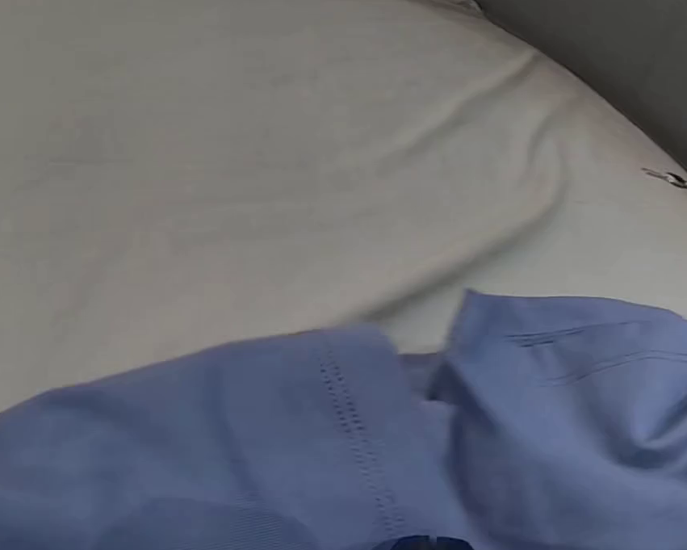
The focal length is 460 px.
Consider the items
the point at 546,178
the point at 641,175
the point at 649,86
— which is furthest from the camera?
the point at 649,86

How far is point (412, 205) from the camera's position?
9.86 inches

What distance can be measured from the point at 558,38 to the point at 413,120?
0.857 m

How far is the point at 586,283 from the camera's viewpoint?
0.820 feet

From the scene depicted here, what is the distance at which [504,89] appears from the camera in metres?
0.456

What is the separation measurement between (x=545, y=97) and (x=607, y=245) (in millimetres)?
287

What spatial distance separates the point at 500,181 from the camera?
300mm

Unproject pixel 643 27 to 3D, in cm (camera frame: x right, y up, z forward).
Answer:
(54.8, 51.5, 68.9)

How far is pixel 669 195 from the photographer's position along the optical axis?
448 mm

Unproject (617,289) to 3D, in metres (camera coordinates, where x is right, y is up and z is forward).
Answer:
(0.174, -0.006, 0.258)

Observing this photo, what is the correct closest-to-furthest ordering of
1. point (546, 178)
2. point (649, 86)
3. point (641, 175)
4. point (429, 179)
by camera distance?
point (429, 179) → point (546, 178) → point (641, 175) → point (649, 86)

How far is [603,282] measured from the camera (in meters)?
0.258

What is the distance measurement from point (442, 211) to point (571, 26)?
93.5 centimetres

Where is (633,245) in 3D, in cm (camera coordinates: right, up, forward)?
(22.3, 2.9, 30.9)

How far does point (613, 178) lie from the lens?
395 millimetres

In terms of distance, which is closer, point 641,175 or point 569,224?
point 569,224

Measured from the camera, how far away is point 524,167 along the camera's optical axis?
0.330 metres

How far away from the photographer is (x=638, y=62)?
2.328ft

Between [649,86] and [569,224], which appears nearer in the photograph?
[569,224]

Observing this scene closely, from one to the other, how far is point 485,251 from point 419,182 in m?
0.061

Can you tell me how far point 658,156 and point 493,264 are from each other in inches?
20.96
